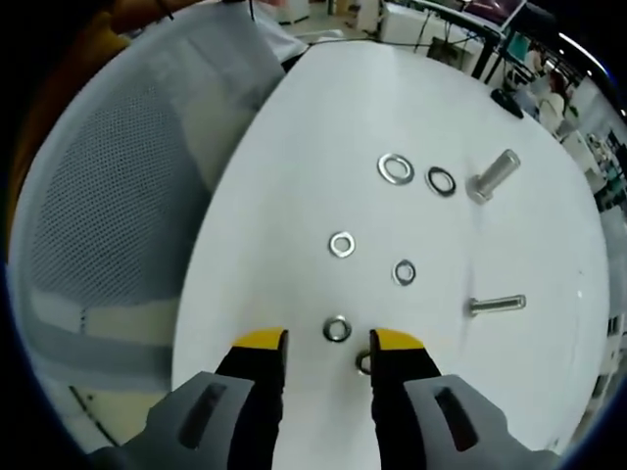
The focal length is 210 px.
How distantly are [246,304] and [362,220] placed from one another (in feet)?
0.36

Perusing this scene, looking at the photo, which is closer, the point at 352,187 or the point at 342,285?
the point at 342,285

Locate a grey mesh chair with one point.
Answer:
(109, 216)

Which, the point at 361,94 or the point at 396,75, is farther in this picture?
the point at 396,75

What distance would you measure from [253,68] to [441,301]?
365 mm

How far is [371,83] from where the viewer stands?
0.23m

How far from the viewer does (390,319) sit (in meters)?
0.14

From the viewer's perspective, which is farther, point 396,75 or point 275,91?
point 396,75

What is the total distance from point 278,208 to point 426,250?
0.407ft

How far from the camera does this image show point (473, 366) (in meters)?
0.12

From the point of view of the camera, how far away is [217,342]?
0.13m

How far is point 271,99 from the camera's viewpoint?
0.706 ft

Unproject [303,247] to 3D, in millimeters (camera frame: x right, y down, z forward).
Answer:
(-13, 6, 153)

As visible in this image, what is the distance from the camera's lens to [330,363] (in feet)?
0.41

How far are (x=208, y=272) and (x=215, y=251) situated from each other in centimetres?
1.8

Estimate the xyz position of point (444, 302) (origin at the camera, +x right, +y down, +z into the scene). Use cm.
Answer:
(9.8, 5.0, 13.8)

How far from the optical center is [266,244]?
153 millimetres

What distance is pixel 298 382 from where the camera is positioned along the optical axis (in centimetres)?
12.1
